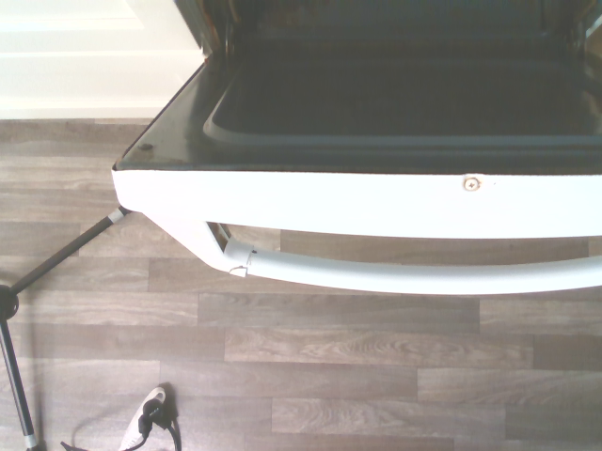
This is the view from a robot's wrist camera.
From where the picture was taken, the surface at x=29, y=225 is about 1.09m away.
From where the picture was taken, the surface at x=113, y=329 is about 1.05m away.
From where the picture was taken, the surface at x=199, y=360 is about 1.04m away.
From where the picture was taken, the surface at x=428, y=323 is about 1.04m away.
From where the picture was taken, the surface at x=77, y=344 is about 1.05m away.
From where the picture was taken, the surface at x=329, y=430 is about 1.03m away.
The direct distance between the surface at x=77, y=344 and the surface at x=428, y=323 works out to 0.64m.
